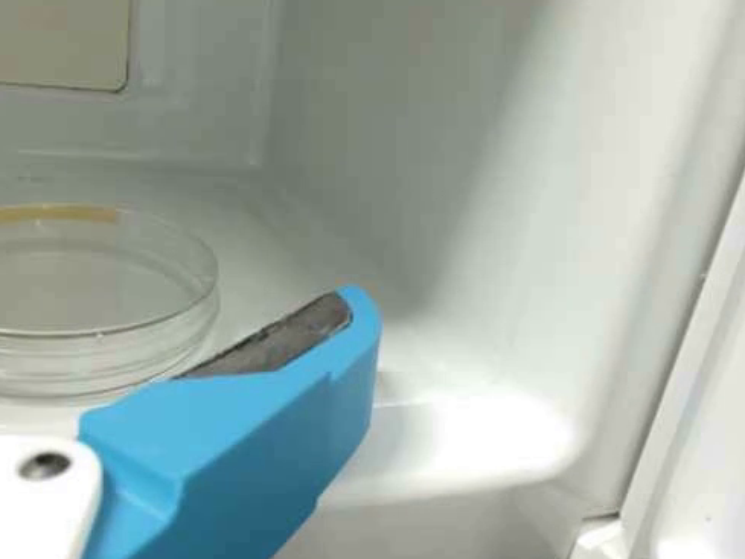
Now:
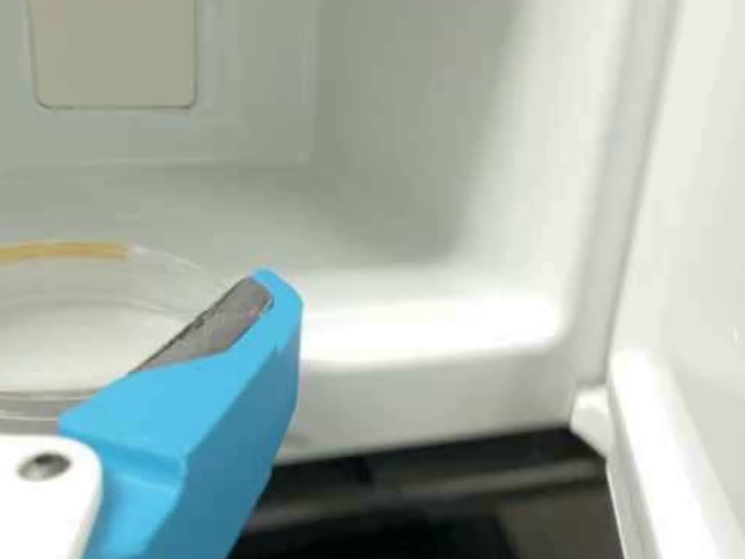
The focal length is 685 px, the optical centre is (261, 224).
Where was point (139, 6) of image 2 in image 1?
out of view
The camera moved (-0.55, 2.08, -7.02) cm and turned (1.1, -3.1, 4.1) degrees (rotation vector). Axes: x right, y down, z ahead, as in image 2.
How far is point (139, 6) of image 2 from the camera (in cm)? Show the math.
Same point in image 1: out of view, so can't triangulate
Depth by eye ≈ 41.1 cm
